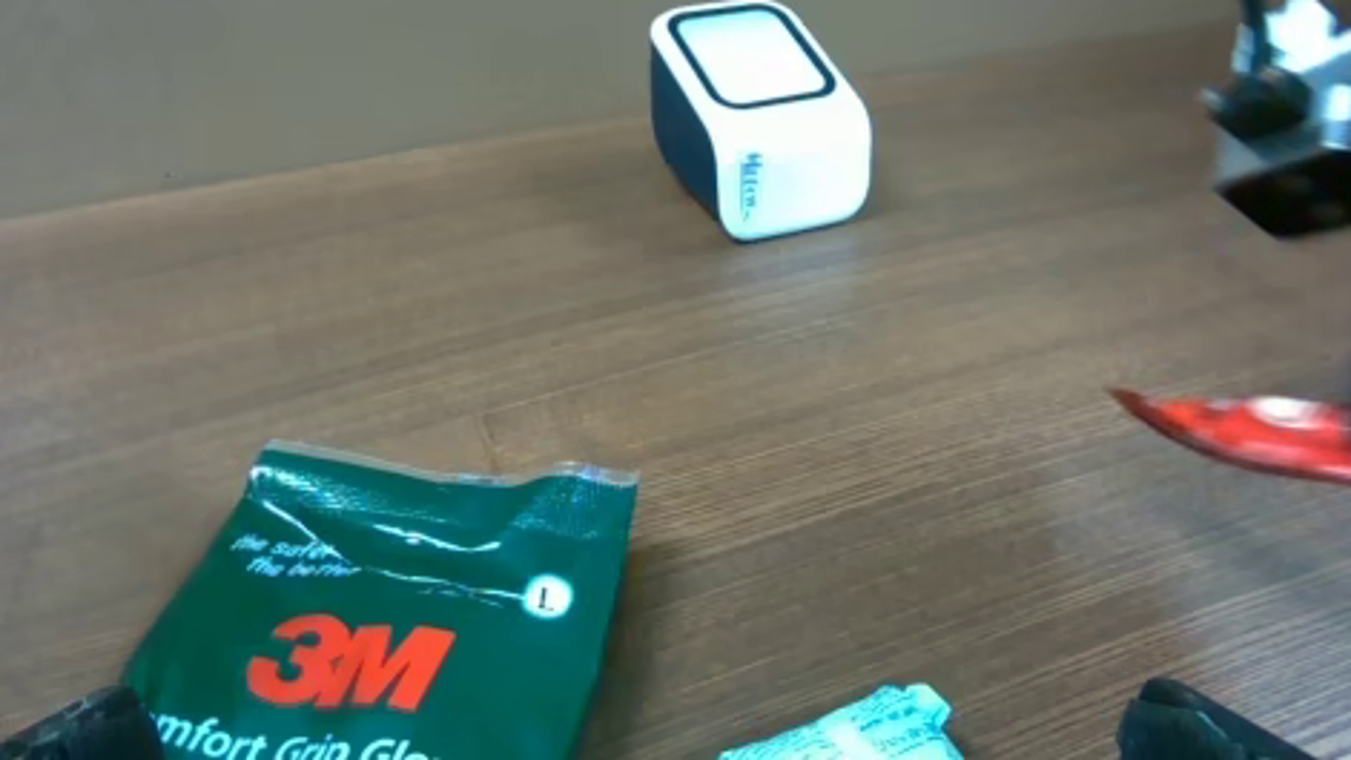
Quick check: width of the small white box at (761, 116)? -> 4.4 inches.
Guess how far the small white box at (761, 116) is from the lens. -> 18.2 inches.
